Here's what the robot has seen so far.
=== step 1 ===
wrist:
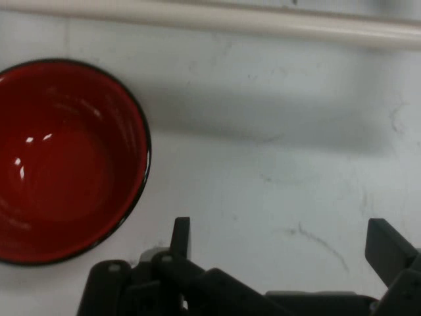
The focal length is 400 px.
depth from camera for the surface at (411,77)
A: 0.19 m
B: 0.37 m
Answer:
B
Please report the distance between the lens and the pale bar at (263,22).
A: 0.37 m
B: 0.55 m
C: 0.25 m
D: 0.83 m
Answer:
C
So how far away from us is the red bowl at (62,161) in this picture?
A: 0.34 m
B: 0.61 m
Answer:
A
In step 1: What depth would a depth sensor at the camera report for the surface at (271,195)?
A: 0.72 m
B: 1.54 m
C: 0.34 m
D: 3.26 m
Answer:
C
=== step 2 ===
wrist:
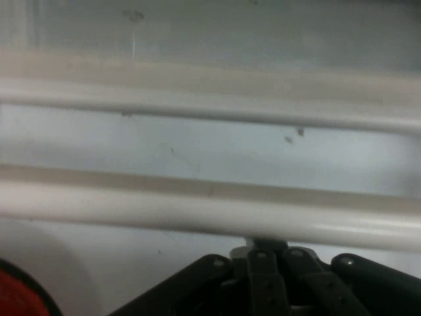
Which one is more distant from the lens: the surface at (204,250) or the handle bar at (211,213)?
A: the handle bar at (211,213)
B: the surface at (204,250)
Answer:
B
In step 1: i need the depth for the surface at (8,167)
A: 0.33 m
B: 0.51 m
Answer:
A
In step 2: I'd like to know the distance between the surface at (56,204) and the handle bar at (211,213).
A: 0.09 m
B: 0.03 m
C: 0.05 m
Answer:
C
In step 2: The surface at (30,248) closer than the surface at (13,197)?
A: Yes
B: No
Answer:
B
